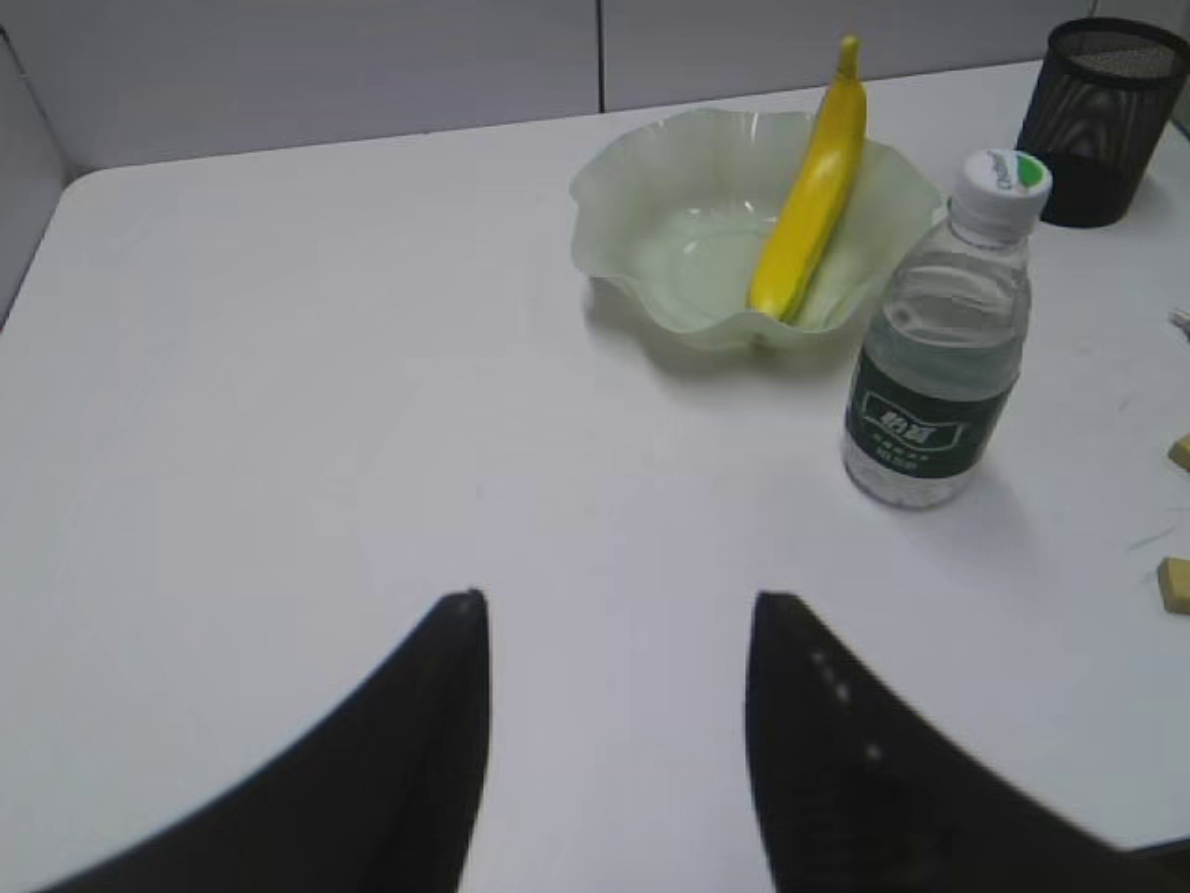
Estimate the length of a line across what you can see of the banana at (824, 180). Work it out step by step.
True span ≈ 3.1 cm
Endpoints: (800, 172), (849, 190)
Span in the image = √((849 - 800)² + (190 - 172)²) = 52 px
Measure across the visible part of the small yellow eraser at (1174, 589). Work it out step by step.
True span ≈ 2.2 cm
Endpoints: (1174, 559), (1174, 611)
Span in the image = 611 - 559 = 52 px
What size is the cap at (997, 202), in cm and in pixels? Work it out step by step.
True span ≈ 3.2 cm
Endpoints: (986, 235), (1016, 151)
Span in the image = √((1016 - 986)² + (235 - 151)²) = 89 px
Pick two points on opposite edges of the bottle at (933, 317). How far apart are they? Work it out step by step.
True span ≈ 5.9 cm
Endpoints: (884, 296), (1020, 356)
Span in the image = √((1020 - 884)² + (356 - 296)²) = 149 px
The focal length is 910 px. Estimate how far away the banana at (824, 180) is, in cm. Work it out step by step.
Depth = focal length × true span / span in the image = 910 × 3.1 / 52 = 54.2 cm
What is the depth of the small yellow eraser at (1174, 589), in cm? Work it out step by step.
Depth = focal length × true span / span in the image = 910 × 2.2 / 52 = 38.5 cm
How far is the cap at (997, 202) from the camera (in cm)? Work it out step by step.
Depth = focal length × true span / span in the image = 910 × 3.2 / 89 = 32.7 cm
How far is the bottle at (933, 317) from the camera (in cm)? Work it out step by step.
Depth = focal length × true span / span in the image = 910 × 5.9 / 149 = 36.0 cm
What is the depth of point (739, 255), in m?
0.57
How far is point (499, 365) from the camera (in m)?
0.52
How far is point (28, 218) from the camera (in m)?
0.61
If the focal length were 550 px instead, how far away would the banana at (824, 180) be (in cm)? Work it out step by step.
Depth = focal length × true span / span in the image = 550 × 3.1 / 52 = 32.8 cm
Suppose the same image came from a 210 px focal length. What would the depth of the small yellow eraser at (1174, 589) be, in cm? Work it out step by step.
Depth = focal length × true span / span in the image = 210 × 2.2 / 52 = 8.9 cm
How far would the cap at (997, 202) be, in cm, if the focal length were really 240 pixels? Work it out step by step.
Depth = focal length × true span / span in the image = 240 × 3.2 / 89 = 8.6 cm
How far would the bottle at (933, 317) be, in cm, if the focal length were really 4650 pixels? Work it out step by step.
Depth = focal length × true span / span in the image = 4650 × 5.9 / 149 = 184.1 cm
